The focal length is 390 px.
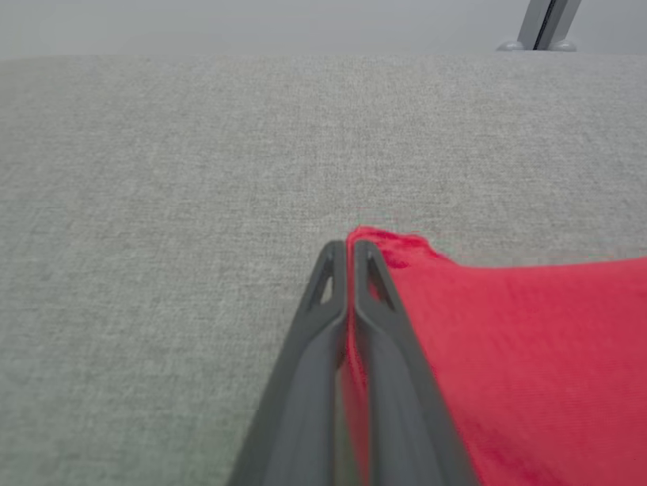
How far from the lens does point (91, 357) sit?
0.122 m

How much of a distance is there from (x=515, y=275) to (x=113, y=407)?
0.415 feet

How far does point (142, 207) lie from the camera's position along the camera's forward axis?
162 millimetres

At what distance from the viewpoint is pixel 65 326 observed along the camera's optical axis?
0.130 meters

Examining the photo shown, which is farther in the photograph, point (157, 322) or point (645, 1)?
point (645, 1)

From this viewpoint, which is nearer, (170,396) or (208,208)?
(170,396)

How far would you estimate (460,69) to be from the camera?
0.225 m

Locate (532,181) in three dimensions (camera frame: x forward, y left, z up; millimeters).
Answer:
(156, -88, 26)

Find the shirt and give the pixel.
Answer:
[645,365]

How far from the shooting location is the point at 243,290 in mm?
133

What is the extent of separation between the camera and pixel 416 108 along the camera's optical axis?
7.77 inches

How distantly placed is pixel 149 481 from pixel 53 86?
0.243 metres

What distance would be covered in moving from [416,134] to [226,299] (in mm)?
116

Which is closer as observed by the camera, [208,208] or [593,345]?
[593,345]

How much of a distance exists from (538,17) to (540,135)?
462 millimetres

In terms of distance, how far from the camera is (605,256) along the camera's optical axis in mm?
130

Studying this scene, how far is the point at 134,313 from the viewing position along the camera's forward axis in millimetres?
131

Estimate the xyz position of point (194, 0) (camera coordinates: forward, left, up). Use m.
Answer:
(0.491, 0.163, 0.307)
